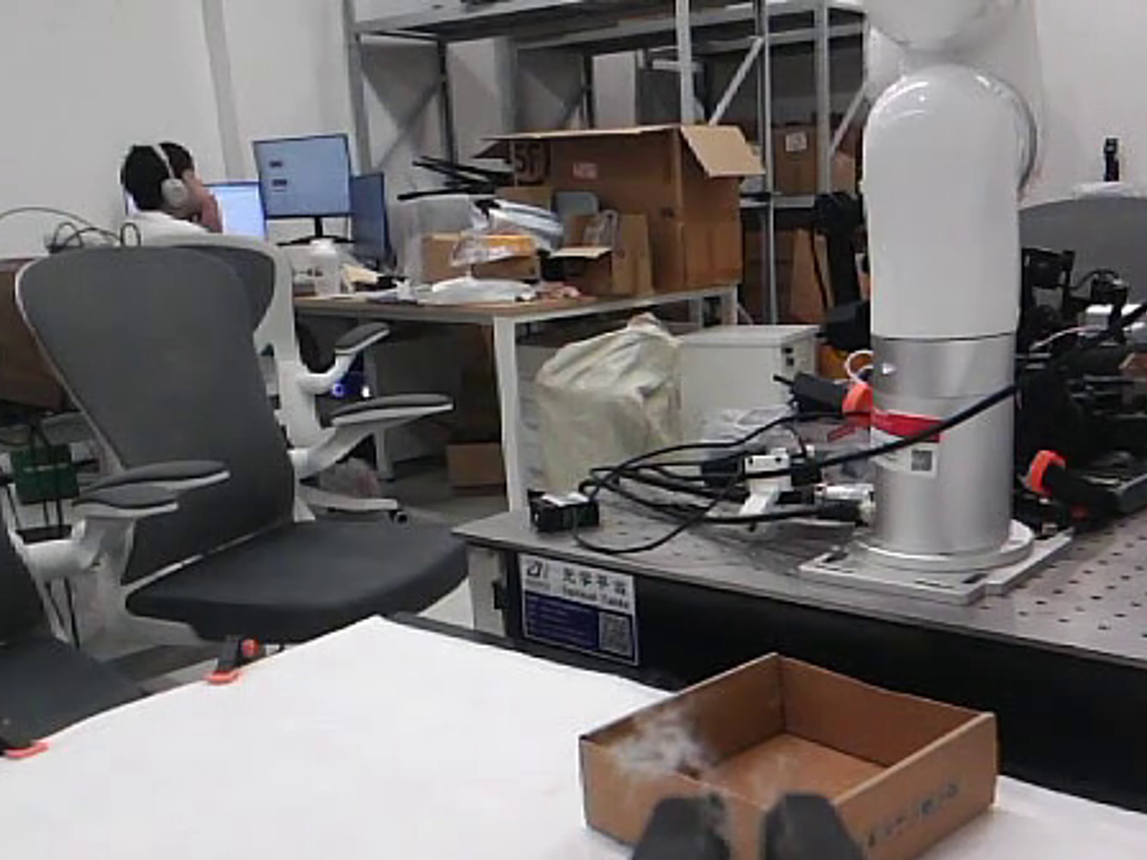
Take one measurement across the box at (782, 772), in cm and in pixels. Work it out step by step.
Actual size ≈ 21.1 cm
Edge pixels: (587, 807), (996, 735)
Size in the image = √((996 − 587)² + (807 − 735)²) = 415 px
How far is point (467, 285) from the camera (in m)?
3.841
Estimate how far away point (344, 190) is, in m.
4.323
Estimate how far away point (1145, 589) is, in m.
0.815
